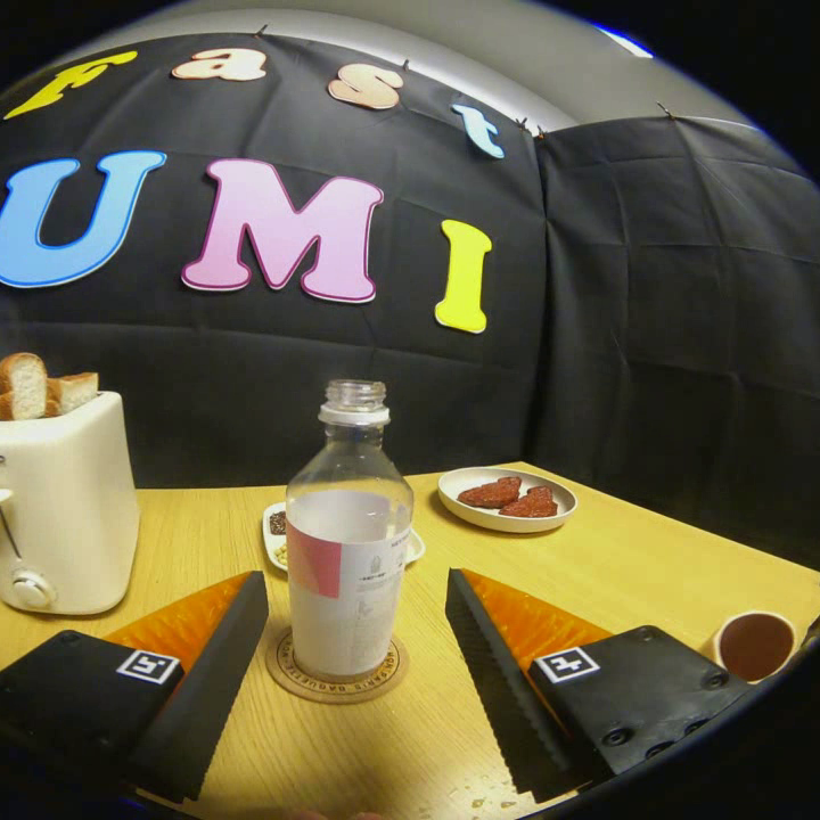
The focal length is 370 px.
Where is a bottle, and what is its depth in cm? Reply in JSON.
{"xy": [346, 535], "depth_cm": 14.4}
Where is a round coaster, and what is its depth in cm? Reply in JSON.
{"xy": [337, 691], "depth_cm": 15.5}
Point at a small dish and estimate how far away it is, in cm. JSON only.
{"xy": [276, 541], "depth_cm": 34.5}
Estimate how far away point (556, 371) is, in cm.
97.4
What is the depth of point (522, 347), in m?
0.93
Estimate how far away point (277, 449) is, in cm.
60.3
